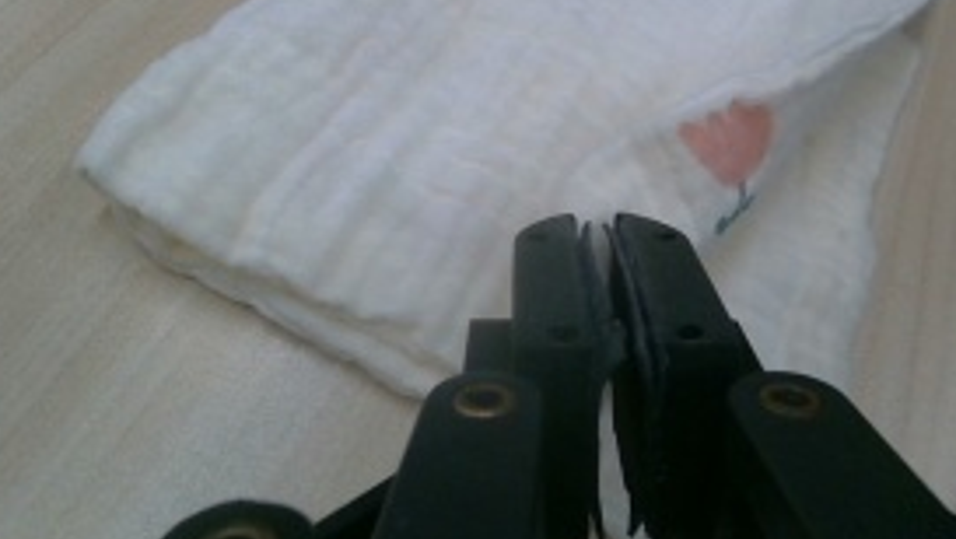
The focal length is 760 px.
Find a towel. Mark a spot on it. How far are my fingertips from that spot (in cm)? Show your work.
Where the fingertips would meet: pixel (586, 281), depth ~ 11.4 cm
Towel: pixel (586, 36), depth ~ 17.4 cm
Ahead = object depth - fingertip depth = 17.4 - 11.4 = 6.0 cm
Right of the fingertips ~ 0.5 cm
Down from the fingertips ~ -5.2 cm
Total distance = sqrt(ahead**2 + right**2 + down**2) = sqrt(6.0**2 + 0.5**2 + (-5.2)**2) = 8.0 cm
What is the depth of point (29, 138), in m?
0.138
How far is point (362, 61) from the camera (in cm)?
16.0
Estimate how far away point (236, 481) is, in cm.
12.0
